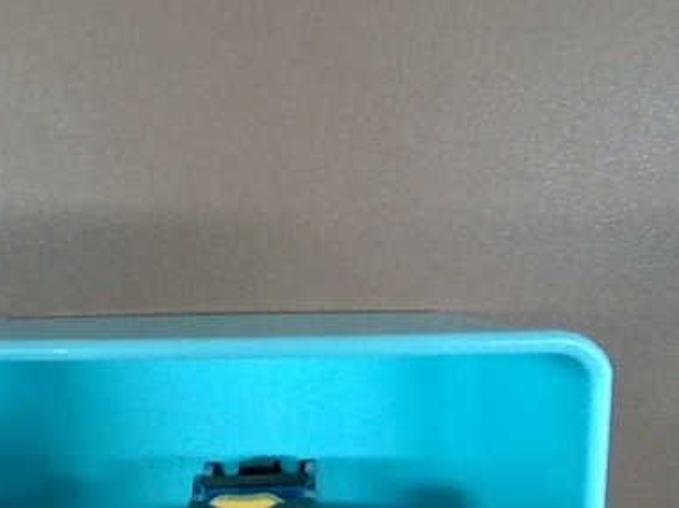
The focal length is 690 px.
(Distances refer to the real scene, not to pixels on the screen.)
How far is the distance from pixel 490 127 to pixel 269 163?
55 mm

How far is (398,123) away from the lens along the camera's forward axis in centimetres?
17.5

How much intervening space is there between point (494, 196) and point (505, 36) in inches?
1.49

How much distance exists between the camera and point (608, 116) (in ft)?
0.58

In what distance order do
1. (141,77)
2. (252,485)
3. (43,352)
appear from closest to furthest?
(43,352)
(252,485)
(141,77)

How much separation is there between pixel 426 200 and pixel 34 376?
0.11 m

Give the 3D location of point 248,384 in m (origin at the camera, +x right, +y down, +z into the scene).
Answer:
(-0.024, 0.034, 0.176)

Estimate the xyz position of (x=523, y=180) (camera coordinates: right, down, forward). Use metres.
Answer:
(0.045, -0.018, 0.177)

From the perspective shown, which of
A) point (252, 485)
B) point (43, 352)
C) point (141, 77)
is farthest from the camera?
point (141, 77)

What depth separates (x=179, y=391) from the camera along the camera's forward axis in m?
0.18

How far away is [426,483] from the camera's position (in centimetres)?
17.9

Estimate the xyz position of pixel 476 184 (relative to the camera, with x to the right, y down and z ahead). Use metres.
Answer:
(0.033, -0.017, 0.176)

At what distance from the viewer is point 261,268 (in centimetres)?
17.5

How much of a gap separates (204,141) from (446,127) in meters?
0.06

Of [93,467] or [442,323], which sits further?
[93,467]

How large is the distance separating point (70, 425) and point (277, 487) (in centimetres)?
6.3

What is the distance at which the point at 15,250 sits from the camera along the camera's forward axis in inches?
6.78

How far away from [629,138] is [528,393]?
0.08m

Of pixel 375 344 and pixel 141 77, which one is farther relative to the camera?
pixel 141 77

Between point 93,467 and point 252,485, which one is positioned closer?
point 252,485

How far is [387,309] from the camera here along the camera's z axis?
0.582 feet

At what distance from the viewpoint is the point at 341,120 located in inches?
6.85

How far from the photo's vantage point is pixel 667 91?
0.581ft
